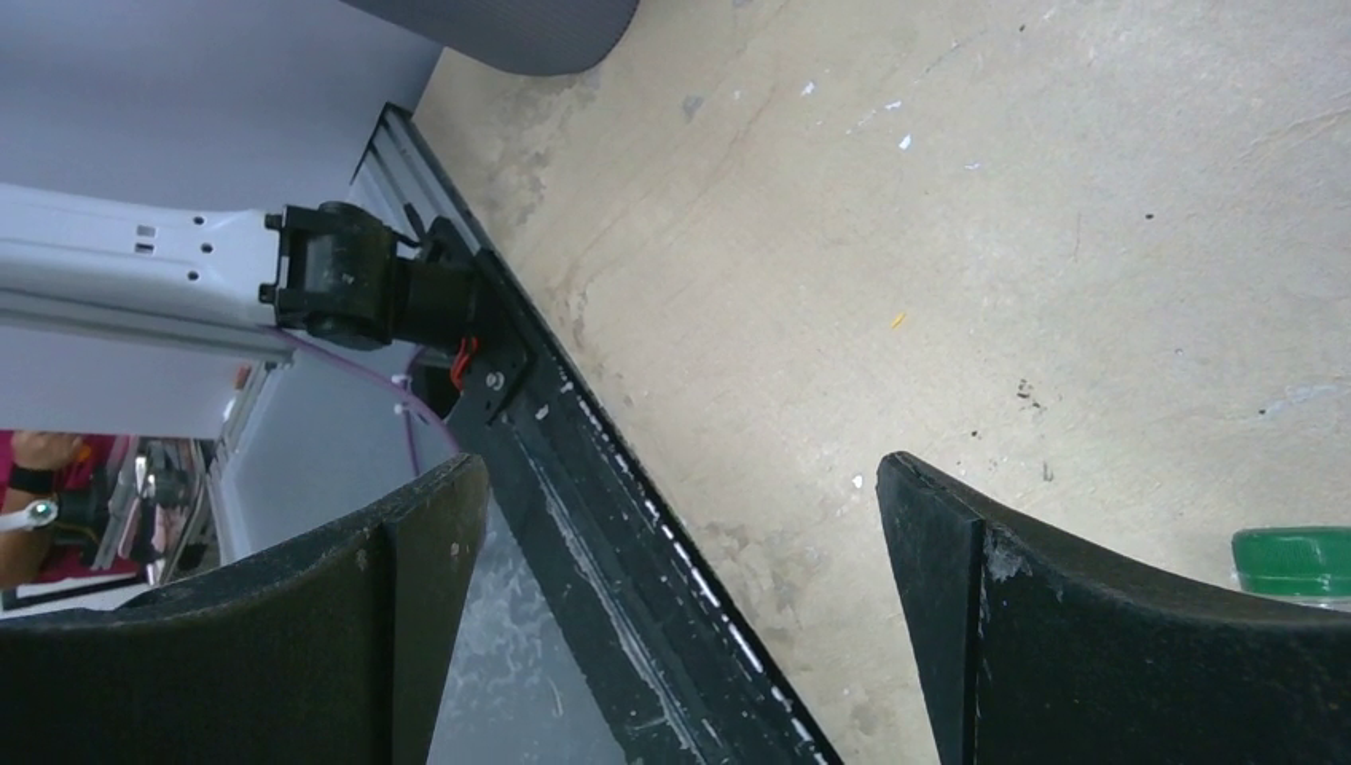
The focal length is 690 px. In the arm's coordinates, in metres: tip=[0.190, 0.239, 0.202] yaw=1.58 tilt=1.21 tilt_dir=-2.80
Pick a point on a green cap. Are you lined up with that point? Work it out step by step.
Green cap: at (1292, 561)
Spot straight below the gripper: (981, 492)
Gap right in the picture ≈ 0.098 m
Gap up in the picture ≈ -0.025 m
Picture right, in the arm's axes = (cos(yaw), sin(yaw)) = (cos(1.58), sin(1.58)) = (-0.009, 1.000)
Picture up, in the arm's axes = (-sin(yaw), cos(yaw)) = (-1.000, -0.009)
Move = gap right × picture right + gap up × picture up = 0.098 × (-0.009, 1.000) + (-0.025) × (-1.000, -0.009) = (0.024, 0.098) m
Target = tip + move = (0.190, 0.239) + (0.024, 0.098) = (0.214, 0.337) m
Length of the move = √(0.024² + 0.098²) = 0.101 m
Lined up (within 0.02 m)? 0.101 ≥ 0.02, so no
